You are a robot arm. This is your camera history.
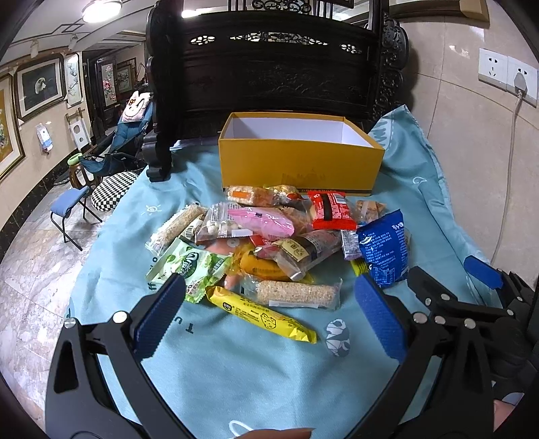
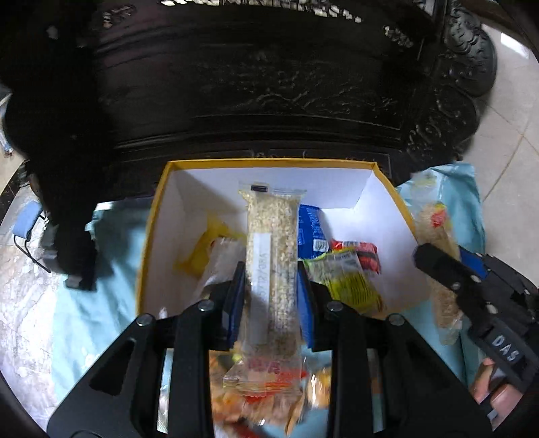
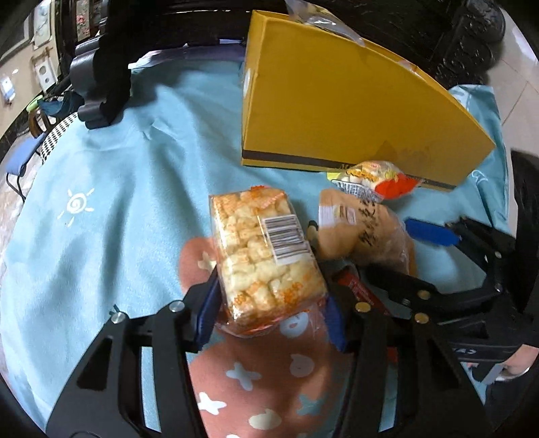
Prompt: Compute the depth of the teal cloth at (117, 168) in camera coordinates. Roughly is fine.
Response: 14 centimetres.

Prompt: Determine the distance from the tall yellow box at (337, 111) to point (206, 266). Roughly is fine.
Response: Approximately 14 centimetres.

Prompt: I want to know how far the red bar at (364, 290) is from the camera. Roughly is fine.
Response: Looks like 12 centimetres.

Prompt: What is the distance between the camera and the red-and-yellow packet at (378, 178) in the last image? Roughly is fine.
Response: About 14 centimetres from the camera.

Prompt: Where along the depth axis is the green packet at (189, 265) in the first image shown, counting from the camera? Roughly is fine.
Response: 26 centimetres from the camera.

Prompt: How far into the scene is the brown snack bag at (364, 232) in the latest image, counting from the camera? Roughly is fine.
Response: The depth is 12 centimetres.

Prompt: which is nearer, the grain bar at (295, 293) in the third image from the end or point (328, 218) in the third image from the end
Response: The grain bar at (295, 293) in the third image from the end, I think.

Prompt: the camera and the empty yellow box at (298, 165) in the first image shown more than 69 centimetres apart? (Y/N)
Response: N

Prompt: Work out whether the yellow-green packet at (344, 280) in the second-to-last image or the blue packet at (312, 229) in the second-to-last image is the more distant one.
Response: That would be the blue packet.

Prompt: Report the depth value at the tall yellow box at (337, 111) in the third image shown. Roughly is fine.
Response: Estimated at 13 centimetres.

